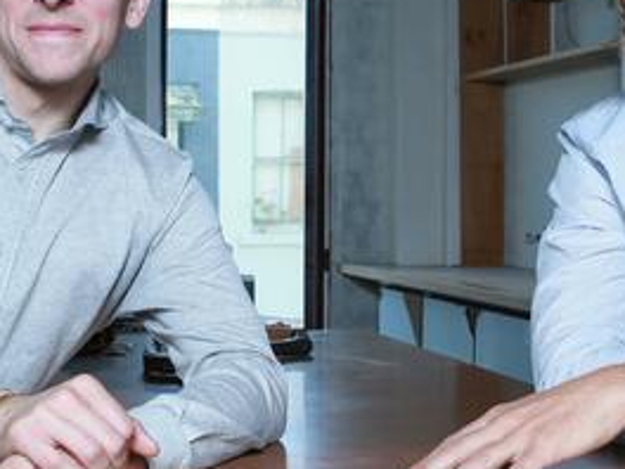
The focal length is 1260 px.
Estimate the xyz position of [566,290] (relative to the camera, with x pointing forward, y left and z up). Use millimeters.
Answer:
(1615, -322, -71)

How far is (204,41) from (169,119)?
40cm

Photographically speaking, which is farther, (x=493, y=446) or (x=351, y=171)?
(x=351, y=171)

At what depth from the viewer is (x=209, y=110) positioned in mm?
5751

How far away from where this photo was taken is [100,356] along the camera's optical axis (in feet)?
8.16

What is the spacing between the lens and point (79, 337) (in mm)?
1453

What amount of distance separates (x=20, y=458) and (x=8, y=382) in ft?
1.05

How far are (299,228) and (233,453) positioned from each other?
459 cm

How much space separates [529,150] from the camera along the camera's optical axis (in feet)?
18.3

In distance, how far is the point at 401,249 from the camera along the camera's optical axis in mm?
5759

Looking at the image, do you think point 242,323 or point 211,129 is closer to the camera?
point 242,323

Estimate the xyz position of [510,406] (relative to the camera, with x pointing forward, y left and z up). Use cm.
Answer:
(119, -18, -16)

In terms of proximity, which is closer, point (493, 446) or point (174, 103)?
point (493, 446)

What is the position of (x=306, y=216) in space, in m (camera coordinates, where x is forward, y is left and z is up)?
(5.87, 0.03, 0.08)

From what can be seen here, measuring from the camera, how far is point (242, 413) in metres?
1.30

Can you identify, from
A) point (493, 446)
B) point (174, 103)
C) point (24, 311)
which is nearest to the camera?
point (493, 446)

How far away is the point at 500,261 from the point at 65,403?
4838mm

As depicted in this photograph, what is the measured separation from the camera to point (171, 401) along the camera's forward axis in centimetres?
123

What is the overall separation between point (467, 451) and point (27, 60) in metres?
0.63

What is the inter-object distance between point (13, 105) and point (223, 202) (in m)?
4.39

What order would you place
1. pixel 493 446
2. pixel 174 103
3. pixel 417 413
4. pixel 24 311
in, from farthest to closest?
pixel 174 103 → pixel 417 413 → pixel 24 311 → pixel 493 446

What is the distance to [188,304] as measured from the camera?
1450 millimetres

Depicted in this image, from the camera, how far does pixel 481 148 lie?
5785 mm
